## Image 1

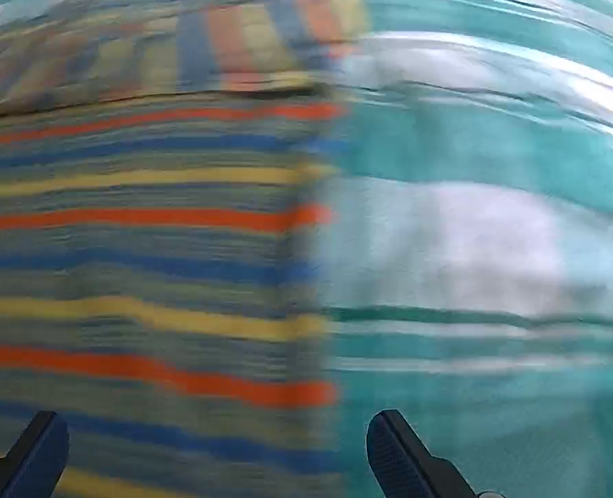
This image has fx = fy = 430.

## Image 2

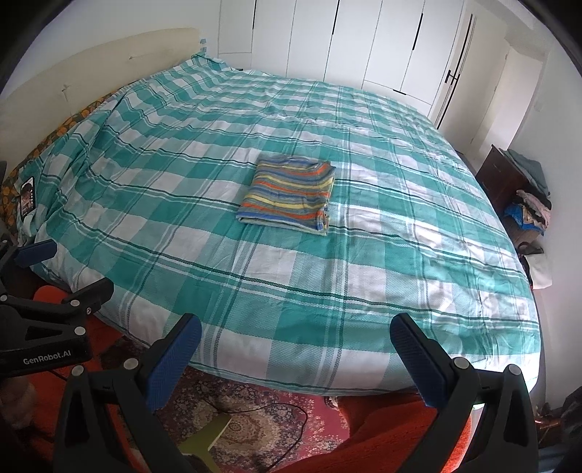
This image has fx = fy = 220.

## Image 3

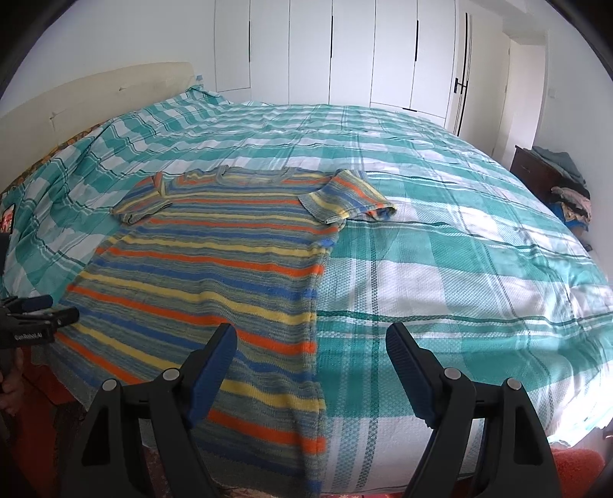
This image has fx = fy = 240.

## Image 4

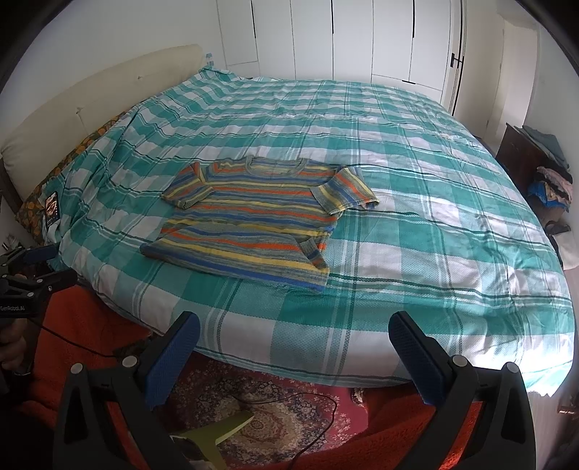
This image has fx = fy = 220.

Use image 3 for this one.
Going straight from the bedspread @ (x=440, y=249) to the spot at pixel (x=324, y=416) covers 9.6 in.
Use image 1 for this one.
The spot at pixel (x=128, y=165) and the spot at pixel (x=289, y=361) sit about 5.7 in from each other.
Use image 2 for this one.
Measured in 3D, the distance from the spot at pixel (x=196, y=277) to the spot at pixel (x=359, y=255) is 11.9 in.
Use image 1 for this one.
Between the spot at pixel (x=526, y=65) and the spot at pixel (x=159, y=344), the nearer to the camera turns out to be the spot at pixel (x=159, y=344).
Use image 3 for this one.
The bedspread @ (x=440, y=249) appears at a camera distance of 10.7 in.
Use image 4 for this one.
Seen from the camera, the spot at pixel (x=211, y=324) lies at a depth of 11.7 in.
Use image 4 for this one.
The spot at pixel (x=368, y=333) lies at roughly 10.6 in from the camera.
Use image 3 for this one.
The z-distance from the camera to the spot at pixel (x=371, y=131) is 29.7 in.
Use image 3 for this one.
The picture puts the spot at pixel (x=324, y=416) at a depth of 5.0 in.
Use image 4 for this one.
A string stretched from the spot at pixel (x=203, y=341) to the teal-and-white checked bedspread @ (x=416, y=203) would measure 19.7 in.
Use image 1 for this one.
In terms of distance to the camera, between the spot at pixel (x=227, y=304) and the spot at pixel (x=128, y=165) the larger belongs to the spot at pixel (x=128, y=165).
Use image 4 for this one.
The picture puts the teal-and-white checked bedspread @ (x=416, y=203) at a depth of 17.3 in.
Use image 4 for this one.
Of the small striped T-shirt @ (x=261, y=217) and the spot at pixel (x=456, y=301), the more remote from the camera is the small striped T-shirt @ (x=261, y=217).
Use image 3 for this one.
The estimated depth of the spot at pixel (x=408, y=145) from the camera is 24.5 in.
